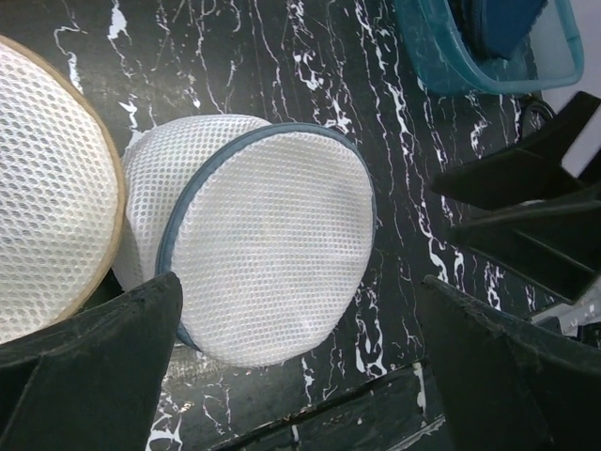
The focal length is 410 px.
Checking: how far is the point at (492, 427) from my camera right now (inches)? 3.4 in
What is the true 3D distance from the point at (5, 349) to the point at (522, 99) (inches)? 31.0 in
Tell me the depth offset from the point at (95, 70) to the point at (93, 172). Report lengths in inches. -3.5 in
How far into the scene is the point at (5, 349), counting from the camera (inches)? 3.0 in
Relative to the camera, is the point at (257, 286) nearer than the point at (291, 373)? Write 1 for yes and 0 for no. 1
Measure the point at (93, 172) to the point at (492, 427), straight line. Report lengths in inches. 8.6 in
